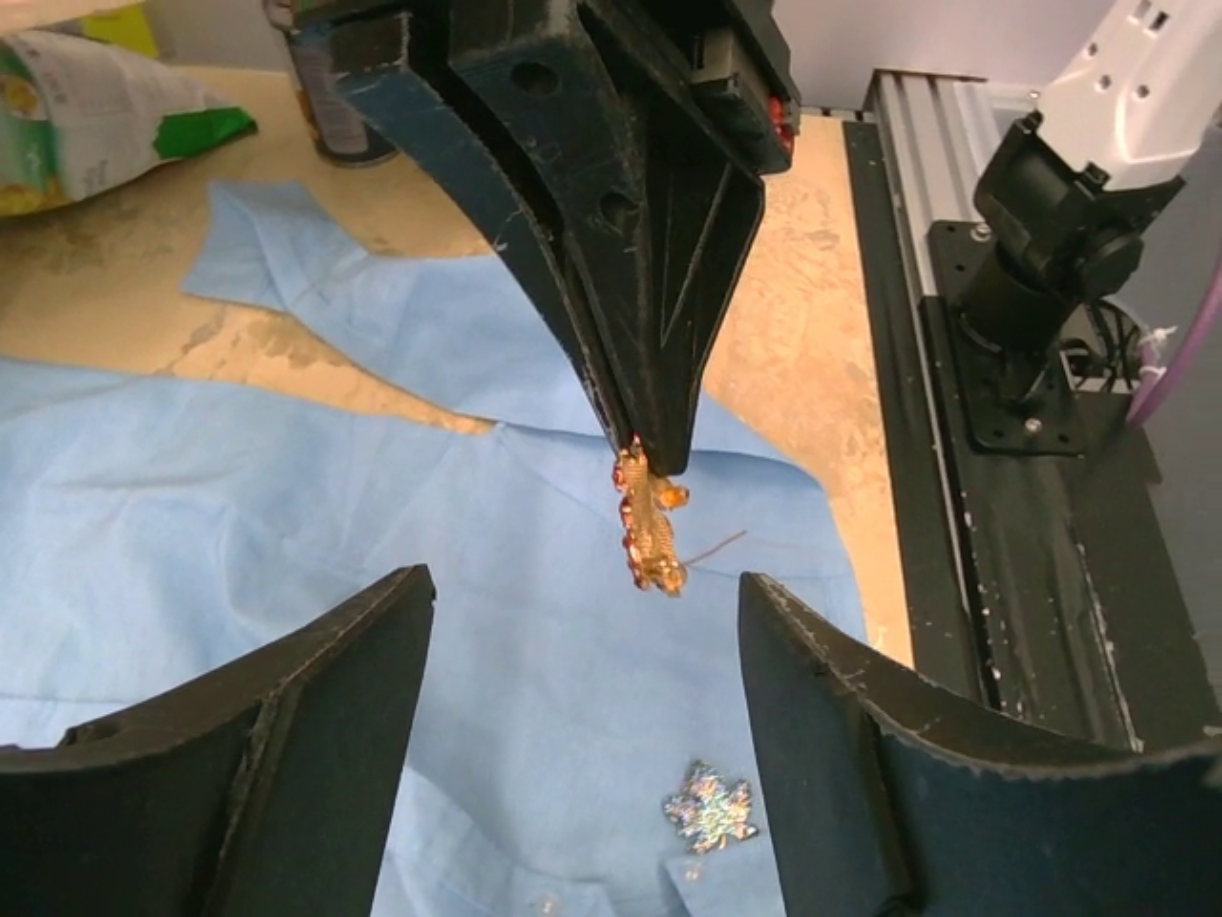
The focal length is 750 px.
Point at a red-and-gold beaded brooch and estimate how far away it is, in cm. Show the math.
Position in the image: (652, 530)
Endpoints: (646, 456), (667, 592)
Apparent size = √((667 − 646)² + (592 − 456)²) = 138 px
Physical size ≈ 3.5 cm
Depth = focal length × physical size / apparent size = 750 × 3.5 / 138 = 19.0 cm
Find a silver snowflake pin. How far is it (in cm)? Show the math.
Position in the image: (709, 809)
Endpoints: (668, 819), (751, 789)
Apparent size = √((751 − 668)² + (819 − 789)²) = 88 px
Physical size ≈ 4.1 cm
Depth = focal length × physical size / apparent size = 750 × 4.1 / 88 = 34.9 cm
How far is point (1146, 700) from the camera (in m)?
0.38
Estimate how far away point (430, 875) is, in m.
0.28
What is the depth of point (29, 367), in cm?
46.1
